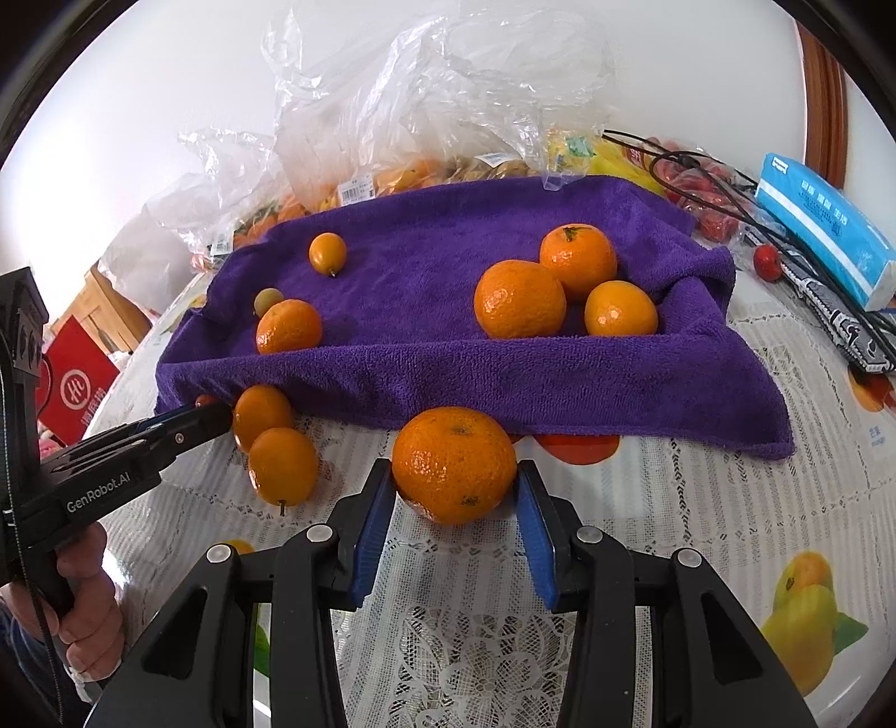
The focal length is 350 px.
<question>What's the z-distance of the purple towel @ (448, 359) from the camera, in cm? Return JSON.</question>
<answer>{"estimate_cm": 12.8}</answer>
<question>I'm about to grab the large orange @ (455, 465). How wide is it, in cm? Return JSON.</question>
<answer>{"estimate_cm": 4.0}</answer>
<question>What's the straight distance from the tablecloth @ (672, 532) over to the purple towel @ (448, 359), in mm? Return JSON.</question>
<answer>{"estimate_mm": 107}</answer>
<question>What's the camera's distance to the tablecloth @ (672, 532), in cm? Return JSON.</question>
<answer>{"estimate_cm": 9.8}</answer>
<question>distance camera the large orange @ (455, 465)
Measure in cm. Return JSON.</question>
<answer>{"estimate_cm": 10.0}</answer>
